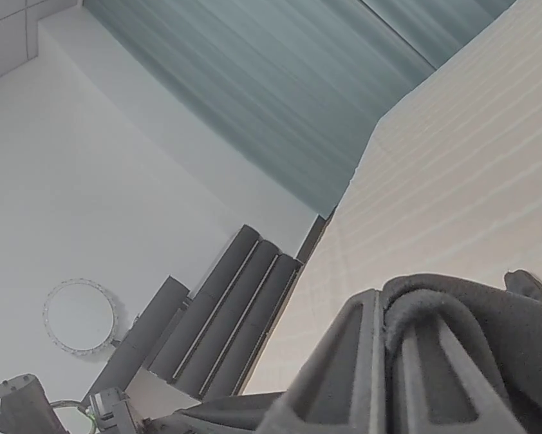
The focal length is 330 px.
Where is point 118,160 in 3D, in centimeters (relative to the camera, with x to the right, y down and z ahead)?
(-124.2, -39.4, 270.8)

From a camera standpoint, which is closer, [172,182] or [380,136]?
[380,136]

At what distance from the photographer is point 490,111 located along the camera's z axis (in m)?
0.611

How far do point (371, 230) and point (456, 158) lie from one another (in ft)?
0.945

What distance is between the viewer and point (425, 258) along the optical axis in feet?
1.809

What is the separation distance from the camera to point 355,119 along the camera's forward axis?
78.70 inches

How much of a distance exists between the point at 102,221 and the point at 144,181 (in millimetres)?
448

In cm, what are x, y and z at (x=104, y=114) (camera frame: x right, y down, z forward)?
(-137.4, -73.1, 260.7)

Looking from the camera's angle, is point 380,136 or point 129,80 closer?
point 380,136

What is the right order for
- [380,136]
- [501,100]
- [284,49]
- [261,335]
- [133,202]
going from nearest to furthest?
1. [501,100]
2. [380,136]
3. [284,49]
4. [261,335]
5. [133,202]

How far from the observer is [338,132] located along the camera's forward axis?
2.145 meters

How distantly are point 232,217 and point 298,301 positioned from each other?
1.744m

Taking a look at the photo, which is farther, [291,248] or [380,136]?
[291,248]

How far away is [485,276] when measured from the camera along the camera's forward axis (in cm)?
39.5

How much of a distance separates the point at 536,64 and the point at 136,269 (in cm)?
264.6

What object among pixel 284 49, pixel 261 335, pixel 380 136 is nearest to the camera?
pixel 380 136

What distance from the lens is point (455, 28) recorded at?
1.273 m

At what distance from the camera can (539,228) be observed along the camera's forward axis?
13.42 inches

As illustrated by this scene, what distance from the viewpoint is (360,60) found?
1.679 m

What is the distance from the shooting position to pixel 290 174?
268.8 centimetres

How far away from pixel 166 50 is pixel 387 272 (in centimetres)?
244.8

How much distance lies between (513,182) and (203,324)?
2.162m

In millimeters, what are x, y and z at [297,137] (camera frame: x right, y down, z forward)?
(179, -559, 2363)
